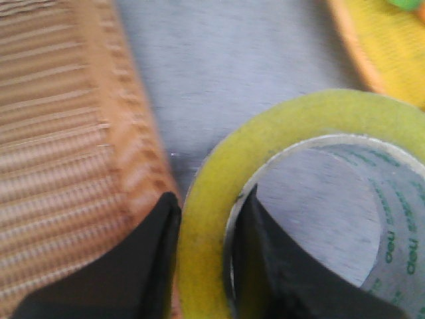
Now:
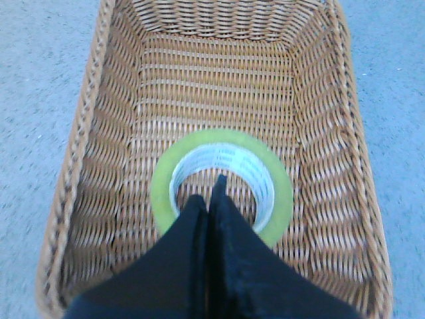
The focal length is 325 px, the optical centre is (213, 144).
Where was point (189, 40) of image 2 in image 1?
out of view
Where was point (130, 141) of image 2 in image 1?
out of view
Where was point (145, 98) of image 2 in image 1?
out of view
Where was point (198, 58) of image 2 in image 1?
out of view
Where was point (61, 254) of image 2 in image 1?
out of view
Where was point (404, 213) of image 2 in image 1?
hidden
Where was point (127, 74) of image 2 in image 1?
out of view
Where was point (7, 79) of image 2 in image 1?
out of view
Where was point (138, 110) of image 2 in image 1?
out of view
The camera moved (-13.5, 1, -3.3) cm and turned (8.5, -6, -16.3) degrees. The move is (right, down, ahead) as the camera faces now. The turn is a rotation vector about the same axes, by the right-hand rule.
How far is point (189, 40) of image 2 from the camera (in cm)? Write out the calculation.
In image 1: out of view, so can't triangulate
Depth ≈ 37.7 cm
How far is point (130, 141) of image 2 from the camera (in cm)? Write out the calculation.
In image 1: out of view, so can't triangulate
Depth ≈ 31.5 cm
